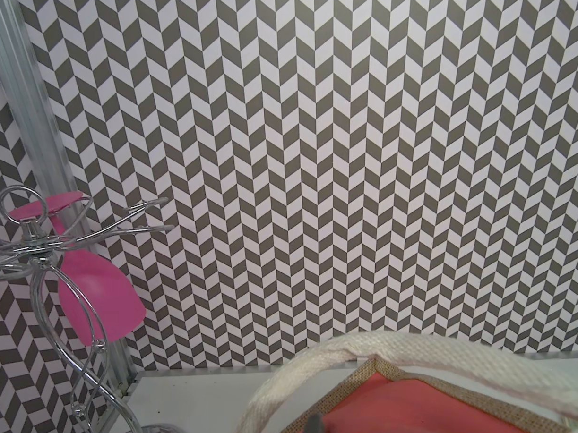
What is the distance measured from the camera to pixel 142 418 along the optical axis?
1.635 ft

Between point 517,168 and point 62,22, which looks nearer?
point 62,22

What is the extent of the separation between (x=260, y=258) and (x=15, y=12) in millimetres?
415

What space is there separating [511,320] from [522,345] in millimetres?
69

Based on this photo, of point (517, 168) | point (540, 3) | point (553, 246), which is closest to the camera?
point (540, 3)

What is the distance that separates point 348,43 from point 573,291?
565mm

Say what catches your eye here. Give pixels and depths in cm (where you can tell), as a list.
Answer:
- chrome glass rack [37, 252]
- cream handle [248, 419]: 10.2 cm
- pink glass [96, 286]

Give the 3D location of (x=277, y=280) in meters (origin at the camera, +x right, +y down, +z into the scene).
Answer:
(-0.017, 0.106, 0.539)

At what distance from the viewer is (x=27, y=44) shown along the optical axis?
436mm

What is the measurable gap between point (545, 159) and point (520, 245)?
0.440ft

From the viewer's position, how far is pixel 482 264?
20.65 inches

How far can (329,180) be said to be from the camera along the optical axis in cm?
48.9

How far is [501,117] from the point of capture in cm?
45.5

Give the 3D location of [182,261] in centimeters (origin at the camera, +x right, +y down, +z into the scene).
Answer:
(-17.4, 7.3, 53.2)

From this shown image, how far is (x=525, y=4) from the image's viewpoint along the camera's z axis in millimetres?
413

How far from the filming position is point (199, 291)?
549 mm

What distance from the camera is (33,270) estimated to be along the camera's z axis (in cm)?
30.8

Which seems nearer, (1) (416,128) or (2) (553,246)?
(1) (416,128)
